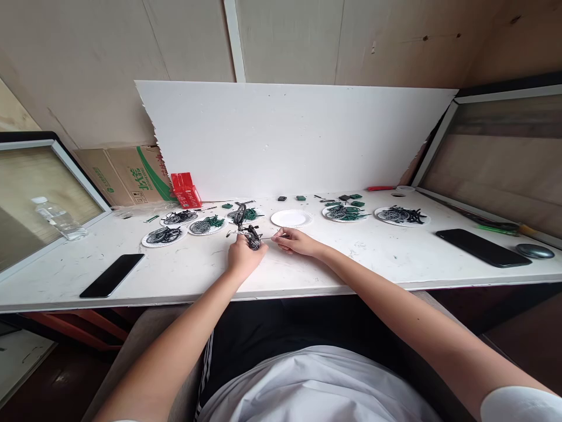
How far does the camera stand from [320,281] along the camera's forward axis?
42.6 centimetres

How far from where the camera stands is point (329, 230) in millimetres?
620

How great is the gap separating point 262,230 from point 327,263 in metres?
0.249

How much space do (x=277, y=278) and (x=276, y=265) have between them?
0.045 meters

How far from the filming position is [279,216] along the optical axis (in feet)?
2.307

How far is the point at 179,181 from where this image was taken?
0.749m

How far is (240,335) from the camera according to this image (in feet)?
1.386

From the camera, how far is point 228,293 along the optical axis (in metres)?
0.362

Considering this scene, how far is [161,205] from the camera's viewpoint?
76.4 centimetres

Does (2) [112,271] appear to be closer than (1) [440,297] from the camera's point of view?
Yes

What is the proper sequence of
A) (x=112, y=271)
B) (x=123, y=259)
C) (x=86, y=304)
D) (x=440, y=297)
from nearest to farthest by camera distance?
(x=86, y=304), (x=112, y=271), (x=123, y=259), (x=440, y=297)

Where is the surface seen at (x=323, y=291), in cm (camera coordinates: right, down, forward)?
(8.9, 23.6, 42.2)

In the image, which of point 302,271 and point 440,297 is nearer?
point 302,271

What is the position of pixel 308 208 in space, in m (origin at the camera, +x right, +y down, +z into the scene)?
(0.104, -0.015, 0.770)

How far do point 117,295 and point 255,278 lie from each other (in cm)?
33.0

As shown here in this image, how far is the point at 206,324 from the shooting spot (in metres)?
0.316

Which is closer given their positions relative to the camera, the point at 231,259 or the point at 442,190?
the point at 231,259

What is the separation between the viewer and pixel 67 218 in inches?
22.28

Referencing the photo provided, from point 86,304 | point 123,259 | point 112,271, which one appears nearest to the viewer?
point 86,304

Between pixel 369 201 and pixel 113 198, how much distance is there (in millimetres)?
1204

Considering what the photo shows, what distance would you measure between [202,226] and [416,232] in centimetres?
68.5

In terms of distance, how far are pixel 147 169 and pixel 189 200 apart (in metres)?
0.251

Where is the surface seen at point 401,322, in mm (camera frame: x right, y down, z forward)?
(192, 242, 327)
